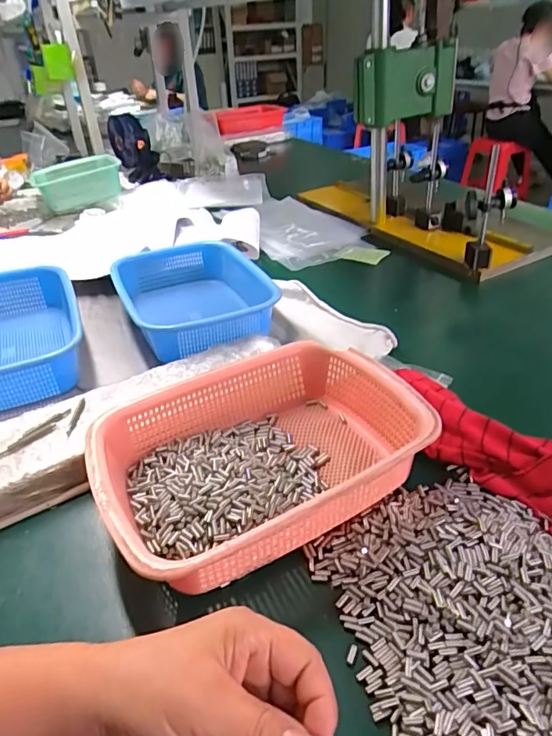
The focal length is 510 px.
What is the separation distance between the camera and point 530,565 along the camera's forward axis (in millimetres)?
395

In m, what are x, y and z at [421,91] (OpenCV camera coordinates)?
(0.272, -0.518, 0.947)

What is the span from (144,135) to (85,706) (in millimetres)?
1420

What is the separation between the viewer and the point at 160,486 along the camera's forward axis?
18.64 inches

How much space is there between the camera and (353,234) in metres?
1.071

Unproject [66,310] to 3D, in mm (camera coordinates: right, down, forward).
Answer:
(-338, -93, 814)

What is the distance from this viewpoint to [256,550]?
400 millimetres

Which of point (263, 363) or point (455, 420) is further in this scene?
point (263, 363)

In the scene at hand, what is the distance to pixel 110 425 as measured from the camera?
499 mm

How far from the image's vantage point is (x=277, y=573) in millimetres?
435

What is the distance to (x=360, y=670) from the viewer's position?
0.353 metres

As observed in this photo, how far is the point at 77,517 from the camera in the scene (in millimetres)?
485

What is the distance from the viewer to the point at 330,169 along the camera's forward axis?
1.686m

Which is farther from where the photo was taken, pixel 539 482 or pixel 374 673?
pixel 539 482

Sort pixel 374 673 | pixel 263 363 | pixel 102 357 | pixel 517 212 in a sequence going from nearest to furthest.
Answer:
pixel 374 673, pixel 263 363, pixel 102 357, pixel 517 212

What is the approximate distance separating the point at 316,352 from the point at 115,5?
0.905m

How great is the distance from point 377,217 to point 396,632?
2.865 ft

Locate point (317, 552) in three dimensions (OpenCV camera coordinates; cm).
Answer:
(3.5, 15.8, 43.3)

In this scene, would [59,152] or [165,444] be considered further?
[59,152]

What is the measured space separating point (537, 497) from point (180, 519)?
322 mm

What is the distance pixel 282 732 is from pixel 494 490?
0.311 meters

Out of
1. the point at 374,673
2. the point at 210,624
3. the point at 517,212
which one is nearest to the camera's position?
the point at 210,624

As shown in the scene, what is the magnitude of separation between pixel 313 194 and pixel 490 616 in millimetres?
1139
